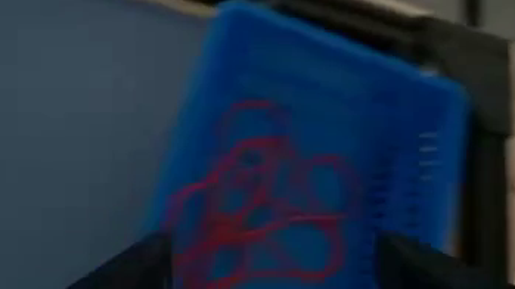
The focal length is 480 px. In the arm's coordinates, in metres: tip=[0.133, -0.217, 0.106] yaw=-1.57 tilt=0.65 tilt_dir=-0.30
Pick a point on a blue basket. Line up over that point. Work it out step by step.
Blue basket: pixel (312, 254)
Spot straight below the gripper: (200, 272)
Gap right in the image ≈ 0.055 m
Gap up in the image ≈ 0.010 m
Image right, in the arm's axes = (cos(yaw), sin(yaw)) = (cos(-1.57), sin(-1.57)) = (0.001, -1.000)
Image up, in the arm's axes = (-sin(yaw), cos(yaw)) = (1.000, 0.001)
Move = gap right * image right + gap up * image up = 0.055 * (0.001, -1.000) + 0.010 * (1.000, 0.001) = (0.010, -0.055) m
Goal = tip + move = (0.133, -0.217) + (0.010, -0.055) = (0.143, -0.272) m
Distance to move = sqrt(0.010^2 + (-0.055)^2) = 0.056 m
Lined up already (within 0.02 m)? 0.056 >= 0.02, so no
